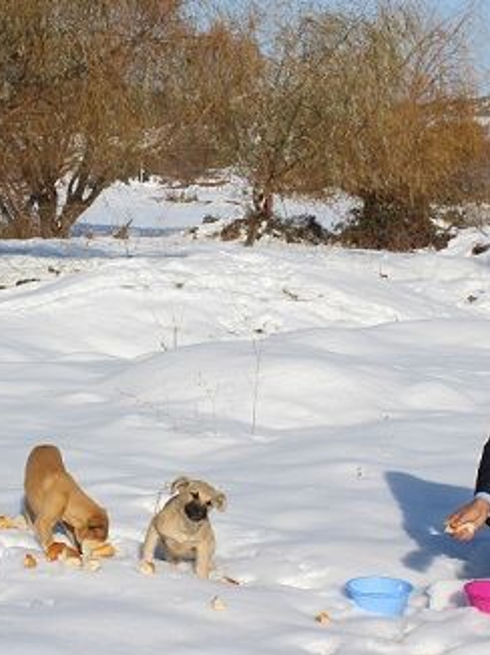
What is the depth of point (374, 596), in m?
4.793
